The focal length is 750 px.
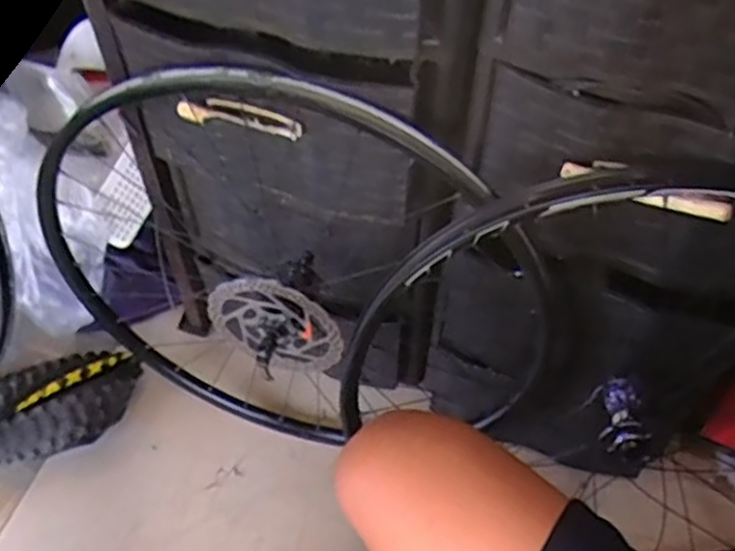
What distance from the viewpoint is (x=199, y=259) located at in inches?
40.77

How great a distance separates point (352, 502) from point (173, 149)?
0.45 m

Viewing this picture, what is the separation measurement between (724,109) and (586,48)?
11.2 cm

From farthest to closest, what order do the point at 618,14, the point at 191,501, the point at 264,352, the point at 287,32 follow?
the point at 191,501, the point at 264,352, the point at 287,32, the point at 618,14

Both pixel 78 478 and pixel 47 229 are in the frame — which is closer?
pixel 47 229

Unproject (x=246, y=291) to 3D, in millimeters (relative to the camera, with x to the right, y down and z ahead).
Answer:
(-129, 17, 801)

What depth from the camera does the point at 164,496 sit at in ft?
3.35

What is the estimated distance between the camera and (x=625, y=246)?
2.354ft

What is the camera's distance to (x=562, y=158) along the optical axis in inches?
26.05

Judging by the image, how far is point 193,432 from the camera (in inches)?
42.28

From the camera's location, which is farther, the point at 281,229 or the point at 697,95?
the point at 281,229

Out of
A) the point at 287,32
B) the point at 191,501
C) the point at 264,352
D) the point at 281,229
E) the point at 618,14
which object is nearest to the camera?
the point at 618,14

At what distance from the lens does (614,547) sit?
1.558 ft

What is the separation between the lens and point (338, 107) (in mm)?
627

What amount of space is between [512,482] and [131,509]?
689 mm

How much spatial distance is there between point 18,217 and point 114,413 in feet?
0.94

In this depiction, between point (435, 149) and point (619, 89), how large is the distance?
153mm

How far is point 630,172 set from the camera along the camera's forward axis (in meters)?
0.62

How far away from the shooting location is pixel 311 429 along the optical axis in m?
1.07

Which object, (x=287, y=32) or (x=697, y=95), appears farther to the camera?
(x=287, y=32)

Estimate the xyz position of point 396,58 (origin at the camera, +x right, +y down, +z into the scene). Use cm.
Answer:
(2.4, -17.7, 61.3)

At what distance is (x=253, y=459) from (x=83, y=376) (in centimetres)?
26.1

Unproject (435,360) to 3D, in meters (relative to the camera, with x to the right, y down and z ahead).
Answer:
(0.086, 0.107, 0.950)
